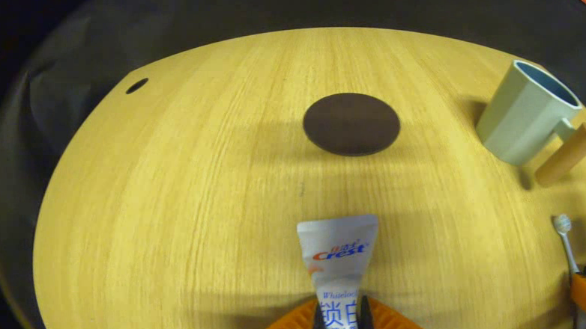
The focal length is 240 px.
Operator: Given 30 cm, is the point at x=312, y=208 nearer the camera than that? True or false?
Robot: true
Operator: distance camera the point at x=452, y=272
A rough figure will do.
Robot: about 12 cm
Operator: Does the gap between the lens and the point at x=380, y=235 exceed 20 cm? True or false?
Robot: false
